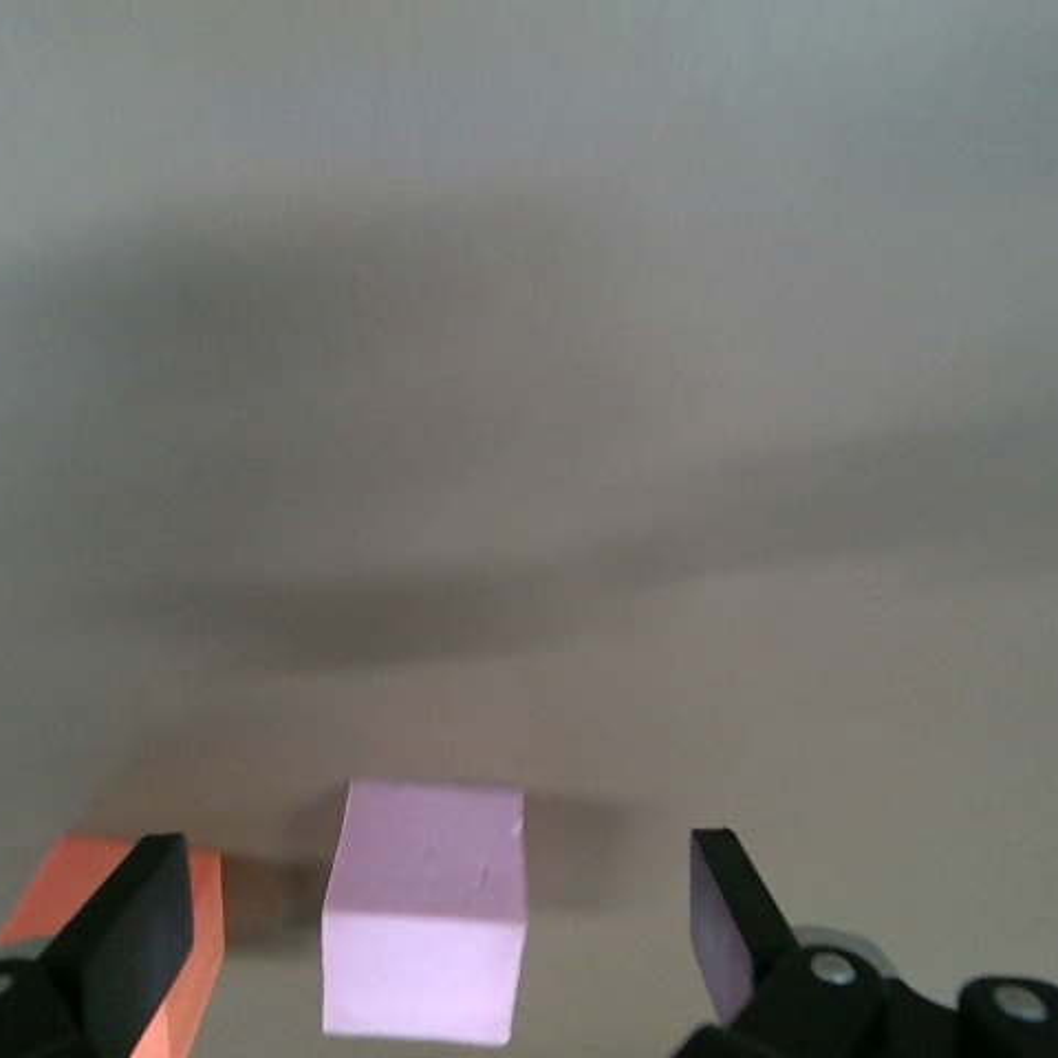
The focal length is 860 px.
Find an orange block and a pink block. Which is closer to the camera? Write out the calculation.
Orange block: pixel (80, 865), depth ~ 31.2 cm
Pink block: pixel (428, 891), depth ~ 27.3 cm
Comparison: 27.3 < 31.2
Closer to the camera: pink block
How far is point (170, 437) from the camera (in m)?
0.250
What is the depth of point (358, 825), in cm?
29.4
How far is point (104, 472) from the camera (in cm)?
25.6
